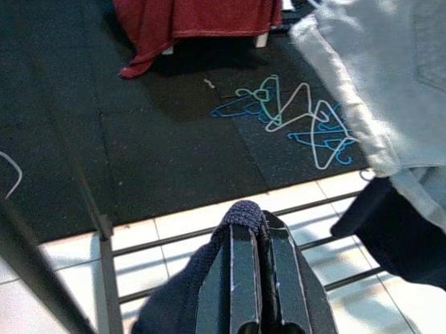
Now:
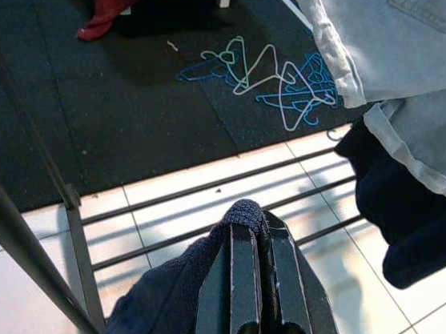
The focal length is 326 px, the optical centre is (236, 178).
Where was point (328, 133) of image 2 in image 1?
[361, 173]
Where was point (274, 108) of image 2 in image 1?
[306, 146]
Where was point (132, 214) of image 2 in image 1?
[161, 247]
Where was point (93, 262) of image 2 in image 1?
[120, 294]
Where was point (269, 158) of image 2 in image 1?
[299, 197]
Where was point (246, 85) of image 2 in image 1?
[278, 122]
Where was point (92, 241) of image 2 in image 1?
[121, 272]
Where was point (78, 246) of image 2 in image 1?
[107, 277]
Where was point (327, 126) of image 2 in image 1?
[359, 166]
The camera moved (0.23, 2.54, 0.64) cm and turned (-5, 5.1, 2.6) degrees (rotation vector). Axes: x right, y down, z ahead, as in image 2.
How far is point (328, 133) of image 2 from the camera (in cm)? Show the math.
In image 1: (361, 173)
Lens distortion: small
Without the rotation = (361, 173) rotated by (5, -5.1, -2.6) degrees = (328, 140)
Parallax in y = 140 - 133 = 7 px, too small to triangulate
Depth by eye ≈ 118.7 cm
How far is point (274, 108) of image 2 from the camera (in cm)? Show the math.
In image 1: (306, 146)
Lens distortion: small
Without the rotation = (306, 146) rotated by (5, -5.1, -2.6) degrees = (275, 115)
Parallax in y = 115 - 108 = 7 px, too small to triangulate
Depth by eye ≈ 118.2 cm
